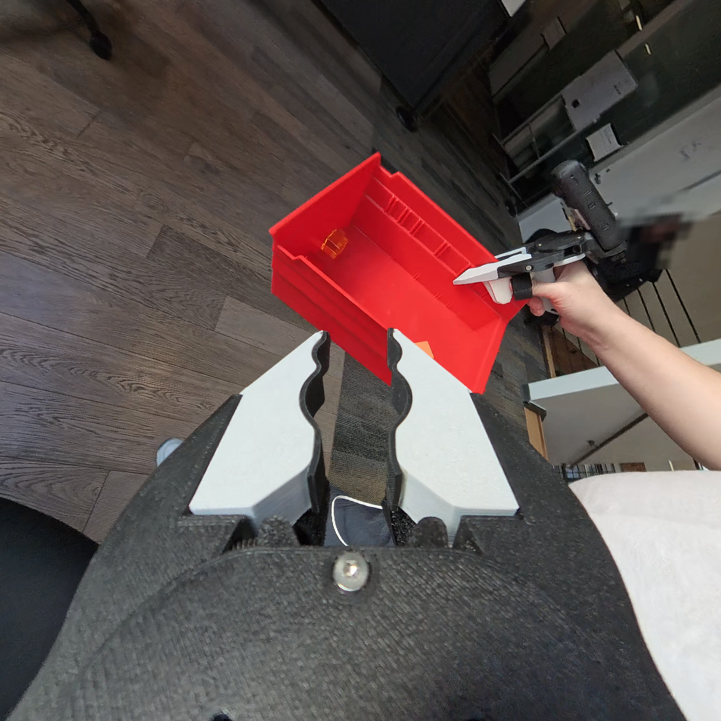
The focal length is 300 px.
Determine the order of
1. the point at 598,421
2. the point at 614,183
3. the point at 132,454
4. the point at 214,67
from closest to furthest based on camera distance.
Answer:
the point at 132,454, the point at 214,67, the point at 598,421, the point at 614,183

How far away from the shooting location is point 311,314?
0.354 meters

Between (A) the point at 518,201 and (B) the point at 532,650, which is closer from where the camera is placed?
(B) the point at 532,650

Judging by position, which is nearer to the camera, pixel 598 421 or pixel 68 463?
pixel 68 463

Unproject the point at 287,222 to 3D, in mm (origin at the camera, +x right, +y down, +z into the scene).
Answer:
(-69, -131, 288)

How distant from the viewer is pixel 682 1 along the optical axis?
328.7 cm

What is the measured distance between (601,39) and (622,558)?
6.415 metres

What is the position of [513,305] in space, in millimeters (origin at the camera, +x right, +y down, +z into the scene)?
(218, -78, 431)

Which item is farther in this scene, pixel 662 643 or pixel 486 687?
pixel 662 643

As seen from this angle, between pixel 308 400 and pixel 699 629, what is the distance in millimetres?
243

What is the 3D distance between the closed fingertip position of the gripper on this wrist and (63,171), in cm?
136.0

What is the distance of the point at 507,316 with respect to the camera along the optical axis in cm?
44.3

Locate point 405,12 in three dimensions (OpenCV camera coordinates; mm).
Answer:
(345, -2681, 2328)

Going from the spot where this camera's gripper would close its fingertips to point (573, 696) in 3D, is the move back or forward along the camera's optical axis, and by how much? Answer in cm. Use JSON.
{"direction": "back", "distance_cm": 11.4}

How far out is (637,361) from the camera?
355 mm

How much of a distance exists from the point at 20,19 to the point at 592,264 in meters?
3.148

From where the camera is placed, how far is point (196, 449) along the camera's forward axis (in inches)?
3.02

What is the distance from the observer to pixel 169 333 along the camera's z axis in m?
1.005

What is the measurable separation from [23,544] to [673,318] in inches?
151.32

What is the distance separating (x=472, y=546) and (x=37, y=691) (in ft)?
0.226

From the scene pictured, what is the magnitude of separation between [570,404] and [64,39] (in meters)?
3.464

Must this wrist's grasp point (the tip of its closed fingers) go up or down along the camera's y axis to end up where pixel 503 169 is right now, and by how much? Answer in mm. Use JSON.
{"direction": "up", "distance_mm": 2767}

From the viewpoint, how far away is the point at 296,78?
6.260 feet

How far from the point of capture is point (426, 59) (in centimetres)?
254.0

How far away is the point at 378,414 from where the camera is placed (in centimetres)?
149.1

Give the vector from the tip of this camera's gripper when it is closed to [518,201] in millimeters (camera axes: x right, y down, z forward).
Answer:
(2232, -2239, 4122)

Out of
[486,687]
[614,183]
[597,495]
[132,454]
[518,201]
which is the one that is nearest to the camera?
[486,687]
